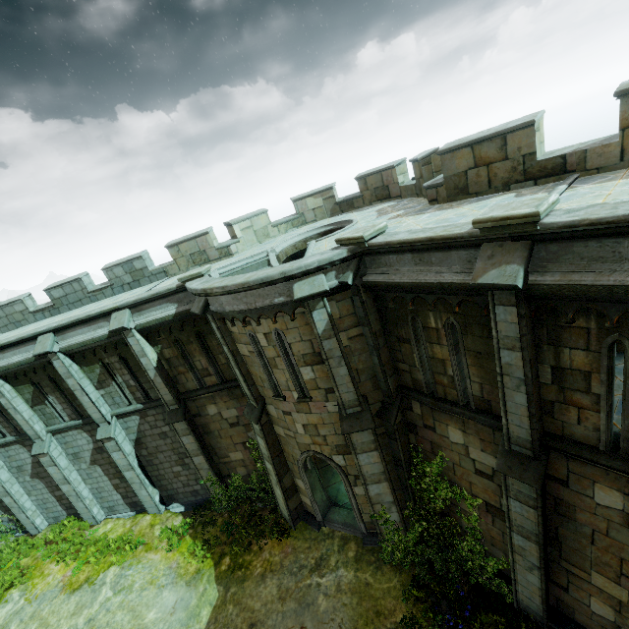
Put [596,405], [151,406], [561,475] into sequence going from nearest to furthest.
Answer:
[596,405] < [561,475] < [151,406]

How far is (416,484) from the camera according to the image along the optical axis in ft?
34.1

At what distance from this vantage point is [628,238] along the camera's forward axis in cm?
418

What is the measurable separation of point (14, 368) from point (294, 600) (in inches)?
567

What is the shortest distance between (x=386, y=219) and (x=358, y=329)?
397 centimetres

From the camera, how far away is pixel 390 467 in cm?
1036

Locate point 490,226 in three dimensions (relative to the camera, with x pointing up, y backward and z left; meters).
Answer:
(1.43, -5.11, -2.86)

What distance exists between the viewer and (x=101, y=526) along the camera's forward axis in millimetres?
15852

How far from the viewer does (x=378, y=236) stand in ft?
24.8

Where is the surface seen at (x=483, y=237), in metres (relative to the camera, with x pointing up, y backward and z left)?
(1.32, -5.38, -2.88)

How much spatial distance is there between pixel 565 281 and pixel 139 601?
16968 millimetres

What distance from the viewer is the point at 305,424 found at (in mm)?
10445

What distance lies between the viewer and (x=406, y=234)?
6812mm

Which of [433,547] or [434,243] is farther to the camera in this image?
[433,547]

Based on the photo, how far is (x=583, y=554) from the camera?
277 inches

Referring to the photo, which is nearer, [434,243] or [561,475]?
[434,243]

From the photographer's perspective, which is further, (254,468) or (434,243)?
(254,468)

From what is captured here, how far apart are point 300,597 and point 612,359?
11628 millimetres

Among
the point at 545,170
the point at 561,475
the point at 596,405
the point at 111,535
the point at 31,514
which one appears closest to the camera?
the point at 596,405

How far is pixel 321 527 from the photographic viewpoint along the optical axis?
12.6m

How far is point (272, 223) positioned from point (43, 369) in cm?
1210

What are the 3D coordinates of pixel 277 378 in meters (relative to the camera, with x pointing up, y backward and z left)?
(-2.05, -10.03, 1.18)

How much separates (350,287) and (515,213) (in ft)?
13.6
